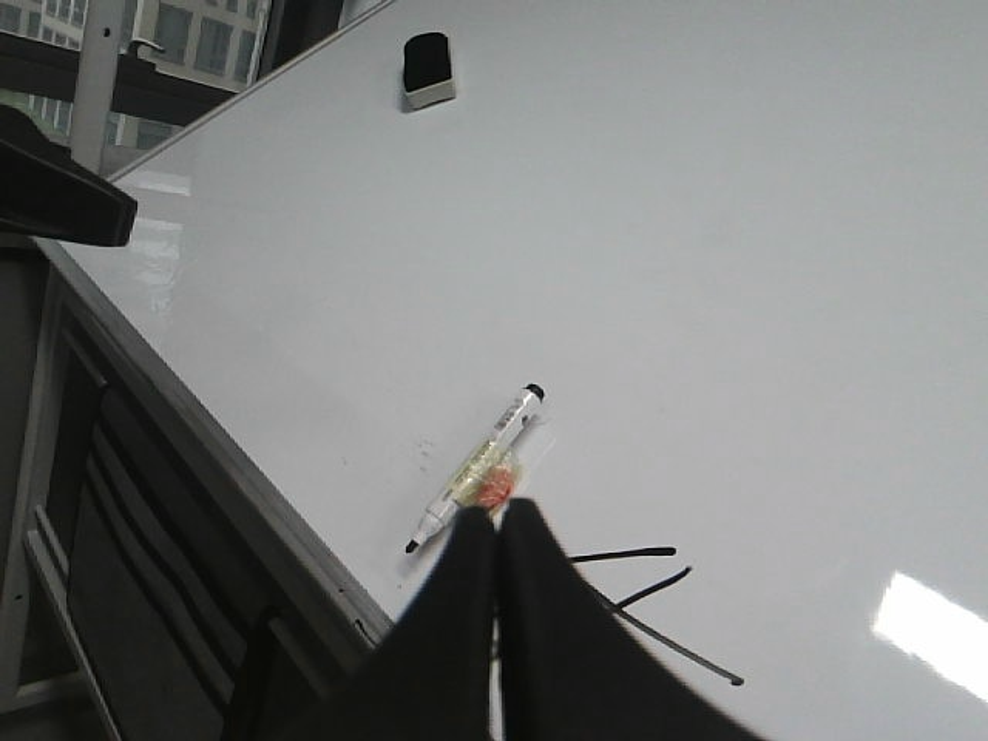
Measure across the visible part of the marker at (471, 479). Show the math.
True size ≈ 12.2 cm
Endpoints: (418, 547), (542, 391)
Size in the image = √((542 − 418)² + (547 − 391)²) = 199 px
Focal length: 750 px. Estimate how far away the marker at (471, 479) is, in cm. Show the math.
Distance = focal length × true size / size in the image = 750 × 12.2 / 199 = 46.0 cm
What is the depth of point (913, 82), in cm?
59.5
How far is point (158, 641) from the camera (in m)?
0.71
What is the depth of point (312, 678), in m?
0.54
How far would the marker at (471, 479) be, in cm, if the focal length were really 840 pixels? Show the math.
Distance = focal length × true size / size in the image = 840 × 12.2 / 199 = 51.5 cm
